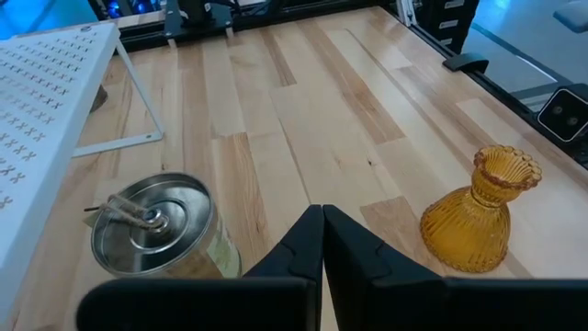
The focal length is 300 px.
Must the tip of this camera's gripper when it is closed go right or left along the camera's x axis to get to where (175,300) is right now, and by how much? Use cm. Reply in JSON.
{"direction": "left", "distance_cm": 2.5}

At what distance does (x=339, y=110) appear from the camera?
16.33 inches

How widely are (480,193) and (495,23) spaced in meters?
2.619

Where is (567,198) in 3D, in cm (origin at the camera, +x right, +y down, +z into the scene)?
(27.0, 3.0, 29.3)

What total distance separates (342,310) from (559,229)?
0.995 ft

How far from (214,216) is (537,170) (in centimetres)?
22.2

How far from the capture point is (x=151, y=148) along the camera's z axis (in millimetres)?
392

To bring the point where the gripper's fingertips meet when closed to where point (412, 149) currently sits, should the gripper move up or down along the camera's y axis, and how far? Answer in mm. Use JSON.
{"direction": "up", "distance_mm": 42}

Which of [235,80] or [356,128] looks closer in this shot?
[356,128]

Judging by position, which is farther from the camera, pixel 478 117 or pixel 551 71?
pixel 551 71

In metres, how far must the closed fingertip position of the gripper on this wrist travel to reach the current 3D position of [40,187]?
0.154

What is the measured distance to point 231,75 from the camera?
0.501 meters

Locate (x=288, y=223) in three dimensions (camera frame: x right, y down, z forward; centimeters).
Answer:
(-0.7, 5.6, 30.0)

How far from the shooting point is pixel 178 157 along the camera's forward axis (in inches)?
14.85

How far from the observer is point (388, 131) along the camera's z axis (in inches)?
14.93

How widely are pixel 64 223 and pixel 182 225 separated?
218 mm

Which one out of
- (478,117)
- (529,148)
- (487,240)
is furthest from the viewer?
(478,117)

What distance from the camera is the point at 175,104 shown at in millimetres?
458

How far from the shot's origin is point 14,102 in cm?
22.1

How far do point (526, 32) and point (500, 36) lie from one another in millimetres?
180

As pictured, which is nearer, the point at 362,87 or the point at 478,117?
the point at 478,117

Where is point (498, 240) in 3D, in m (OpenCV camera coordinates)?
(0.167, 0.059, 0.243)

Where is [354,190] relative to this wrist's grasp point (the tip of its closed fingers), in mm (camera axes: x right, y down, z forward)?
(52, 5, 212)

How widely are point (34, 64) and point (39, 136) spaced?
0.382ft

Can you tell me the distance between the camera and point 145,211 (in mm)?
203

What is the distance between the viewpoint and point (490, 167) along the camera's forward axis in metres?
0.206

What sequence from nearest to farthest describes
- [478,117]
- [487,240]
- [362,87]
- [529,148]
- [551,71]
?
[487,240] < [529,148] < [478,117] < [362,87] < [551,71]
